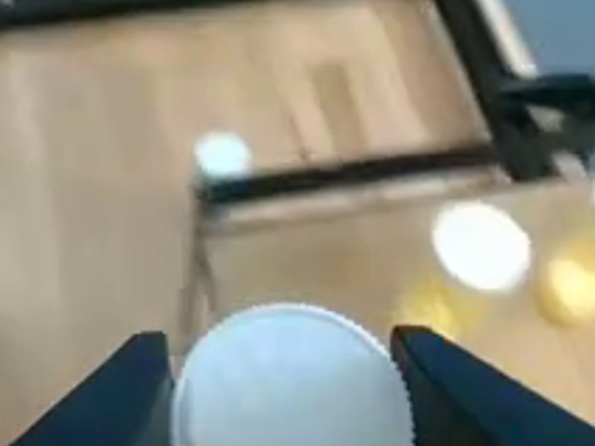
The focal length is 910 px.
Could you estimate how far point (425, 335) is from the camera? 10.7 centimeters
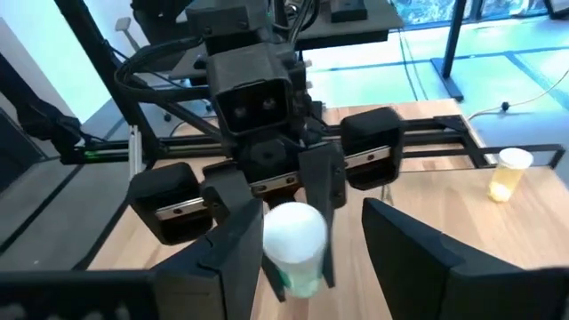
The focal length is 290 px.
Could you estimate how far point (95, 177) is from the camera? 203.4 centimeters
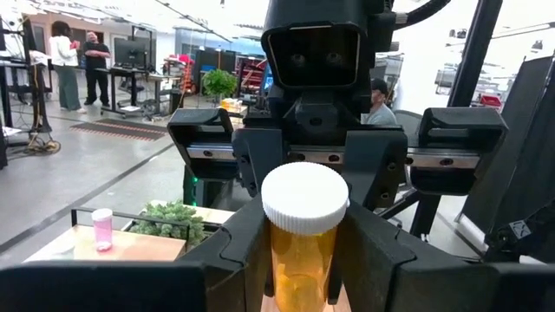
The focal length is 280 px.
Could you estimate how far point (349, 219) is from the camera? 8.4 centimeters
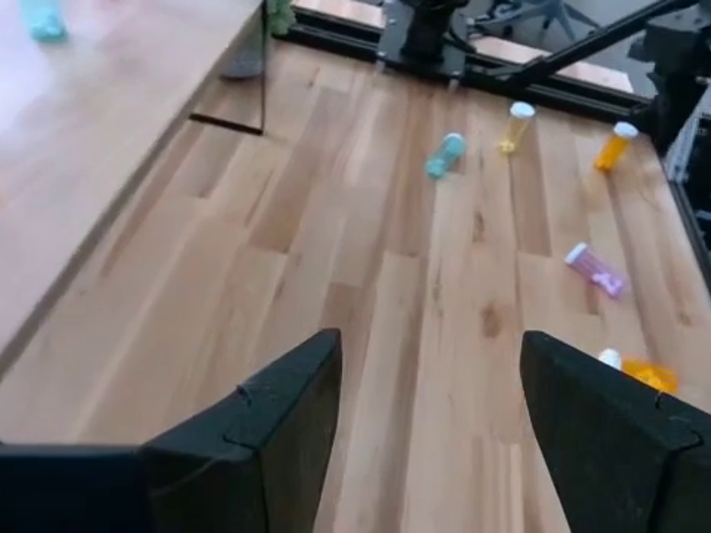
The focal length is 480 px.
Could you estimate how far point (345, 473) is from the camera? 34.0 centimeters
